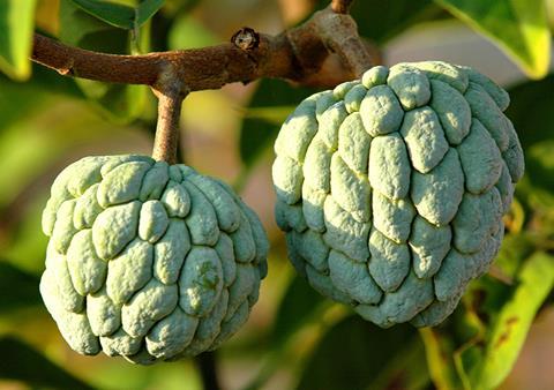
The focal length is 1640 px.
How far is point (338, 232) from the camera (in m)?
0.501
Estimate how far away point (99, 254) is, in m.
0.485
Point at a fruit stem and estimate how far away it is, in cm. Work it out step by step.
Pixel: (167, 118)
Edge pixels: (165, 160), (171, 73)
Apparent span = sqrt((171 - 165)**2 + (160 - 73)**2) = 87 px
Actual span ~ 2.7 cm
Depth = focal length * actual span / apparent span = 1640 * 2.7 / 87 = 50.9 cm
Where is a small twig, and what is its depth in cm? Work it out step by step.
Pixel: (345, 39)
Edge pixels: (326, 12), (365, 70)
Apparent span = sqrt((365 - 326)**2 + (70 - 12)**2) = 70 px
Actual span ~ 2.3 cm
Depth = focal length * actual span / apparent span = 1640 * 2.3 / 70 = 53.9 cm
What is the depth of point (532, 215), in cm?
67.3
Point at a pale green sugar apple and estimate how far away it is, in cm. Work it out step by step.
Pixel: (397, 188)
Edge pixels: (342, 301), (457, 66)
Apparent span = sqrt((457 - 342)**2 + (301 - 66)**2) = 262 px
Actual span ~ 8.0 cm
Depth = focal length * actual span / apparent span = 1640 * 8.0 / 262 = 50.1 cm
